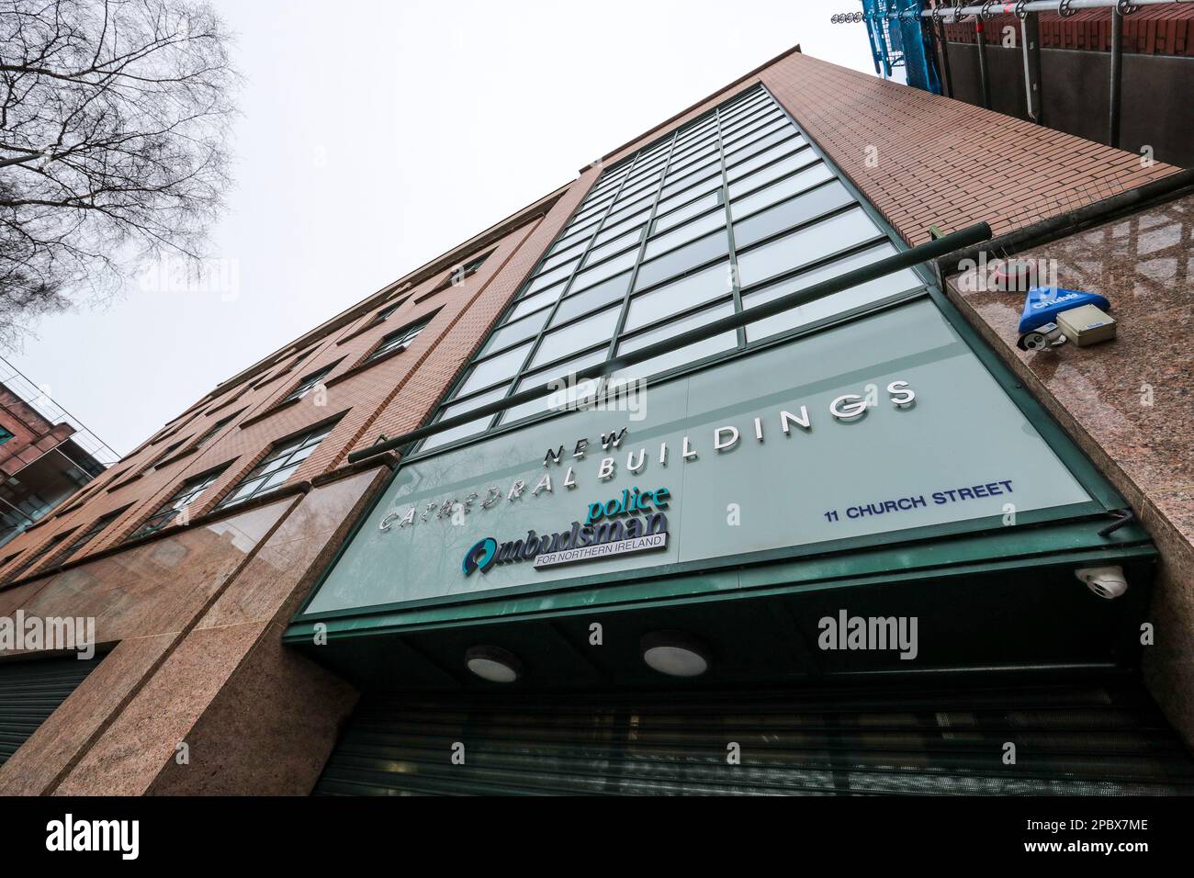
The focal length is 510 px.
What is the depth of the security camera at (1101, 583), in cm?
214.3
